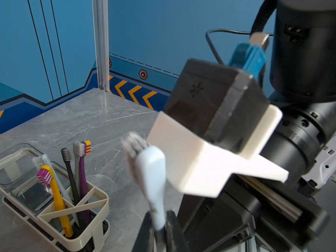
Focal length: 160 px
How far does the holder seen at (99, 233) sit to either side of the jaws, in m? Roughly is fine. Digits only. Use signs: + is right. -0.11
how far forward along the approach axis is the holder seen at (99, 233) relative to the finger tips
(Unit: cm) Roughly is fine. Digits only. 11
